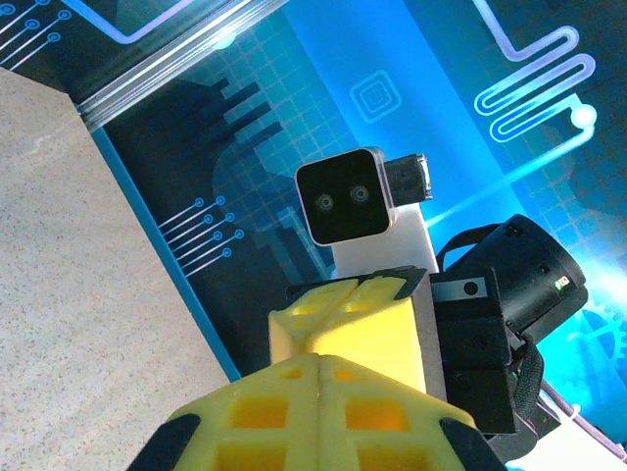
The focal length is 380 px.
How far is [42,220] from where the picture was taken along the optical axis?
468 millimetres

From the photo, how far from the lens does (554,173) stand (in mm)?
645

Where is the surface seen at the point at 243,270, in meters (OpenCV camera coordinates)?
(-0.134, 0.068, 0.731)

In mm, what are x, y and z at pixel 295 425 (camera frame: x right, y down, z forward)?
(-3, 31, 62)

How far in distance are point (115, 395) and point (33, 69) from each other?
0.513 meters

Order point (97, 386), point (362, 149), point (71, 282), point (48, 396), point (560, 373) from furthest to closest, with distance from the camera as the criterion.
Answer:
point (560, 373)
point (71, 282)
point (97, 386)
point (48, 396)
point (362, 149)

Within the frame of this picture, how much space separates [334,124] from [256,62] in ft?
0.622

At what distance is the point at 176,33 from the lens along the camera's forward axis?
68.1 centimetres

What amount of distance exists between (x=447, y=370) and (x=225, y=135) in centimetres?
65.8

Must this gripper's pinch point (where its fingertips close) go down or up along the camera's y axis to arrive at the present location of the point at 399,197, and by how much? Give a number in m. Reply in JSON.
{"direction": "up", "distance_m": 0.052}

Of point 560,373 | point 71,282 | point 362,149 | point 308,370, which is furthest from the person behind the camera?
point 560,373

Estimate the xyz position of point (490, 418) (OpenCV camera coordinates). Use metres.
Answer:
(0.068, 0.070, 0.145)

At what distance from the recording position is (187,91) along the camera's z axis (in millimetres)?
731

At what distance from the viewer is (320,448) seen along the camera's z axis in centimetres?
5.6

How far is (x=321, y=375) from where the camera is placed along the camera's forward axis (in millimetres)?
78

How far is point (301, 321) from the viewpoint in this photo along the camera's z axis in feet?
0.398

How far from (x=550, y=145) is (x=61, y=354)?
0.766 meters

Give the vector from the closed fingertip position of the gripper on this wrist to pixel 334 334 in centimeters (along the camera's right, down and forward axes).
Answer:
(0.5, -0.7, 1.3)

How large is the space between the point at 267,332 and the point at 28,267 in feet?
1.361

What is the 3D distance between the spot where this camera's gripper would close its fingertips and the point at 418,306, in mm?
47

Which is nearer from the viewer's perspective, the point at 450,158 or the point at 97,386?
the point at 97,386

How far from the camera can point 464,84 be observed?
0.664m

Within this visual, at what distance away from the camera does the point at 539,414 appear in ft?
0.823

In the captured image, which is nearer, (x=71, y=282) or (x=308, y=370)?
(x=308, y=370)

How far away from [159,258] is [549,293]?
63.1 centimetres

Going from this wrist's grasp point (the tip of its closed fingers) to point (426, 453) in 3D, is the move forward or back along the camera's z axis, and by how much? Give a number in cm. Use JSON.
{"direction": "back", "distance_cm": 3.7}

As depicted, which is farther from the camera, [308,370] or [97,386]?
[97,386]
